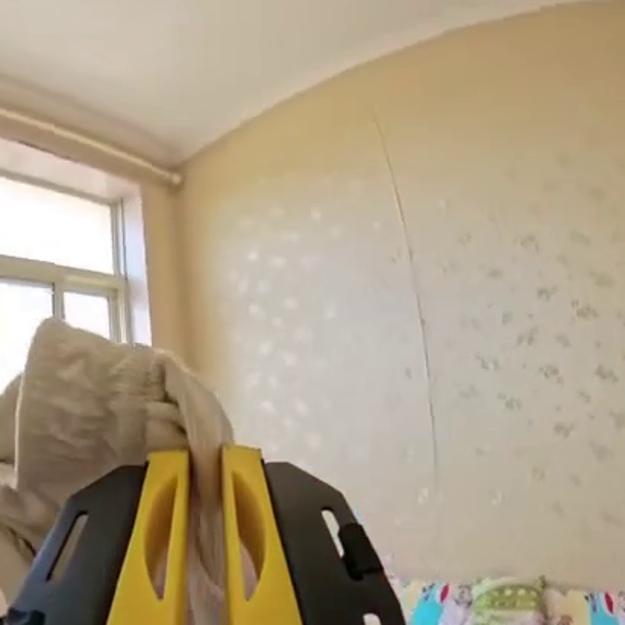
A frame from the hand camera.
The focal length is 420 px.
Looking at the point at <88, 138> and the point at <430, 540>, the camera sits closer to the point at <430, 540>.
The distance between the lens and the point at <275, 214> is 2.43 metres.
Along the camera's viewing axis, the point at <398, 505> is 1.80 metres out.
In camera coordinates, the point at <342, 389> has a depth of 2.05 metres.
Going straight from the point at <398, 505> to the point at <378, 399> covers 0.49 metres.
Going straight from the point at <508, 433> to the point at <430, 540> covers 0.58 metres.
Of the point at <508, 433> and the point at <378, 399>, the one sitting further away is the point at <378, 399>.
